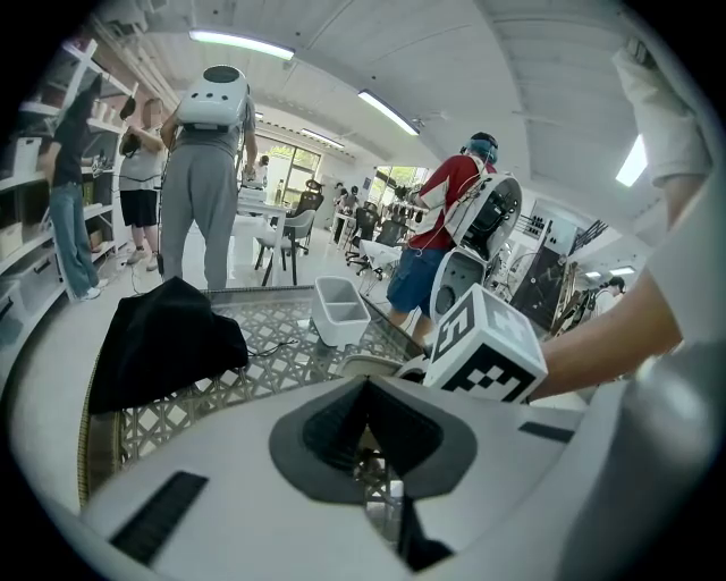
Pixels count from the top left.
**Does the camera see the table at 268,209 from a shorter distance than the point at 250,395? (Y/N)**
N

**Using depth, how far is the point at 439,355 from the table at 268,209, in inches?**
roughly 54.7 in

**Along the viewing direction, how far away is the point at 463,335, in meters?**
That's 0.098 m.

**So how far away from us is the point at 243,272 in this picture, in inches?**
The depth is 65.7 in.

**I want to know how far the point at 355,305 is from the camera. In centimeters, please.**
About 36.5 cm.

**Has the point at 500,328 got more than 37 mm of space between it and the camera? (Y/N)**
Y

